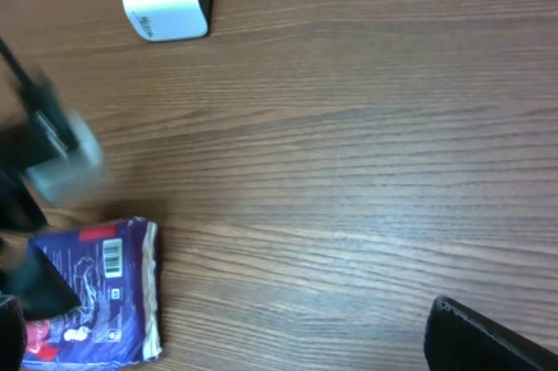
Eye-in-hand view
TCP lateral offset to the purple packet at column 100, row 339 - 0.103 meters left
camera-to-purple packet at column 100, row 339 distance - 0.346 meters
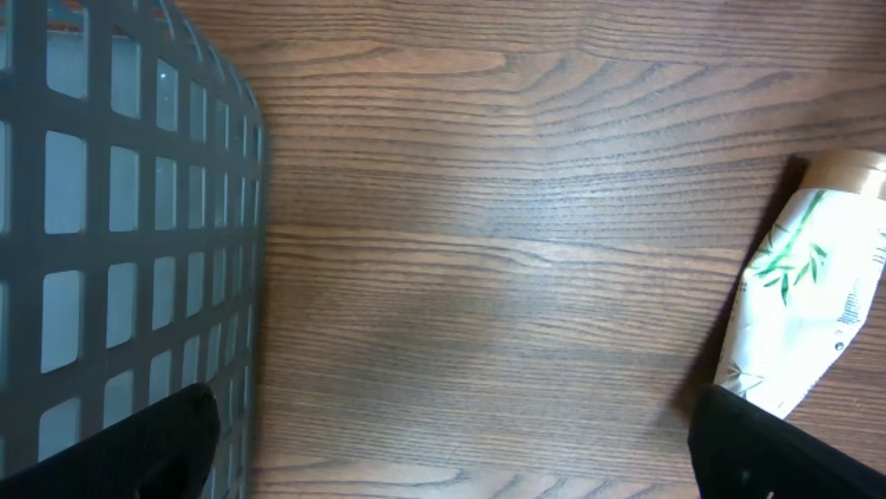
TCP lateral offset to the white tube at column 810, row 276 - 0.220 meters right
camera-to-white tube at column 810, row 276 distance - 0.267 meters
